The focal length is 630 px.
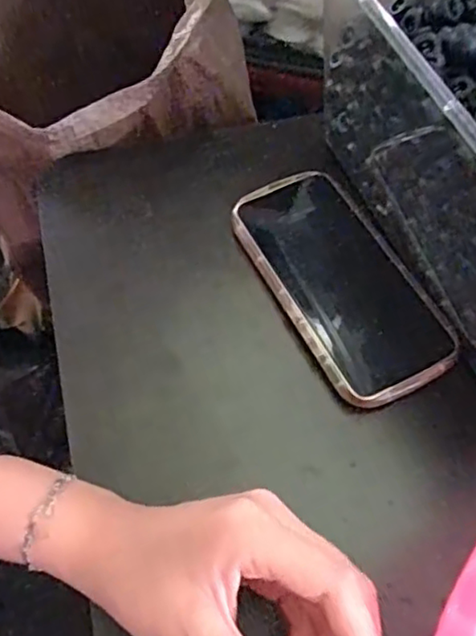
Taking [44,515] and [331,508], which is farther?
[331,508]

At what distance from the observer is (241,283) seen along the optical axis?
38.5 centimetres

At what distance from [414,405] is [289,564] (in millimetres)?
157

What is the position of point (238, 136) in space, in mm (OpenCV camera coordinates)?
(1, -131, 447)

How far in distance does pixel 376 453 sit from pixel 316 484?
1.51 inches

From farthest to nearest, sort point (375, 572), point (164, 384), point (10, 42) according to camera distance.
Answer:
point (10, 42)
point (164, 384)
point (375, 572)

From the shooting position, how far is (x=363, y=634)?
215 millimetres

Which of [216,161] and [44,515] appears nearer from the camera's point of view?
[44,515]

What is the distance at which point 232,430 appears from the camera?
1.142 feet

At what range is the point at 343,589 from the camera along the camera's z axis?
0.22 m

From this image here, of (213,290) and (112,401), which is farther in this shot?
(213,290)

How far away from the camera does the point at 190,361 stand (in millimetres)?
366

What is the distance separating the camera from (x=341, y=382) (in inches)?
13.68

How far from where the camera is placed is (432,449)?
1.126ft

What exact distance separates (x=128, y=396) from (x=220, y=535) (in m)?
0.14

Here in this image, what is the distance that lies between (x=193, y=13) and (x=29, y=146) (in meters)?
0.15

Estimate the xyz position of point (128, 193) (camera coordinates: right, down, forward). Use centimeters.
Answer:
(-7.4, -8.4, 42.4)

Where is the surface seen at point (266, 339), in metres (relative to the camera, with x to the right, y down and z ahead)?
(0.017, 0.012, 0.371)

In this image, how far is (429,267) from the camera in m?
0.37

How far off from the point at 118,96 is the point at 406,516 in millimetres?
316

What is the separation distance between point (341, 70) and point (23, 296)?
2.625 feet

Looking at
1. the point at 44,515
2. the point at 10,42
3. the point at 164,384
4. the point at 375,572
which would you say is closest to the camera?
the point at 44,515

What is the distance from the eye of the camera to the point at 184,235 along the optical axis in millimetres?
400
